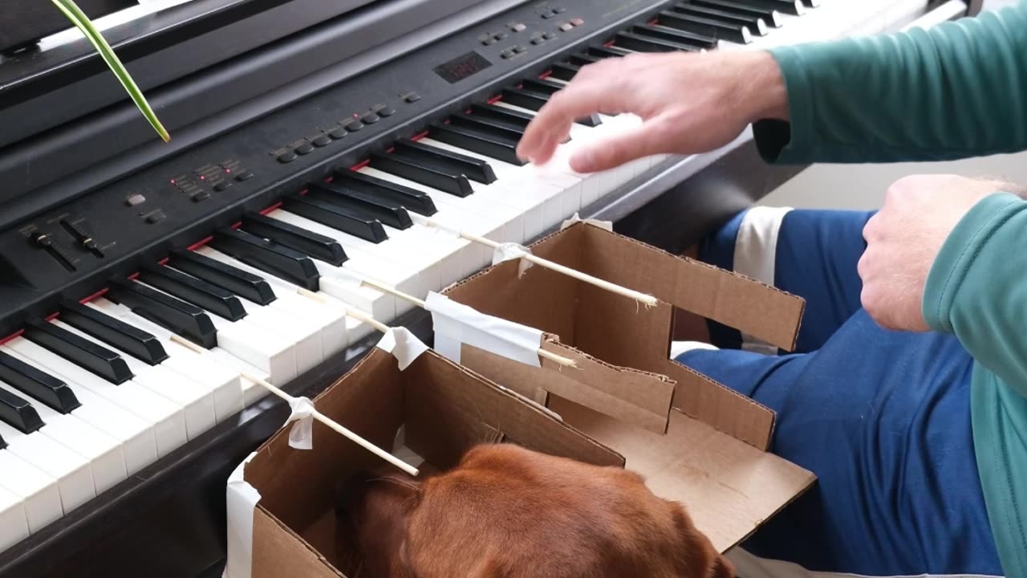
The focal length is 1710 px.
how far away is the white piano key near (x=165, y=387) from the camera in this shot
3.6ft
For this image, determine the depth of the black piano key near (x=268, y=257).
4.1ft
How far is the white piano key near (x=165, y=387) to the black piano key near (x=268, y=257)?
0.5ft
Is the sweater cuff near (x=798, y=111) farther from the camera than the white tape near (x=241, y=523), or is it the other way around?
the sweater cuff
Tell me how far into the scene the spot at (x=915, y=477) sits, measured from the camera.
3.9ft
nearer the camera? the cardboard box near (x=641, y=339) or the spot at (x=742, y=236)
the cardboard box near (x=641, y=339)
